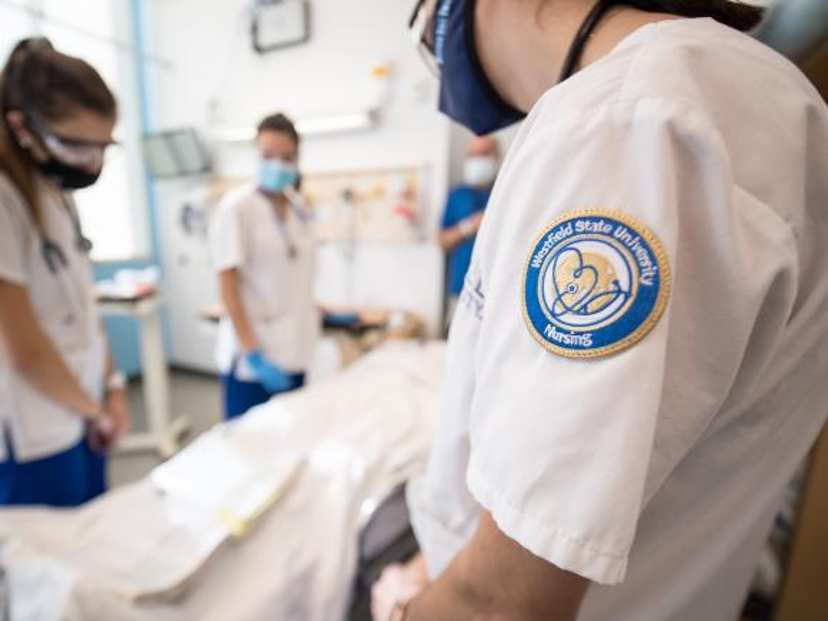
Input: width of the patch gold border at (653,314)?
a. 9.5 centimeters
b. 18.6 centimeters
Output: a
Input: Find which of the fluorescent light at (304,127) and the black face mask at (67,174) lies farther from the camera.
a. the black face mask
b. the fluorescent light
Output: b
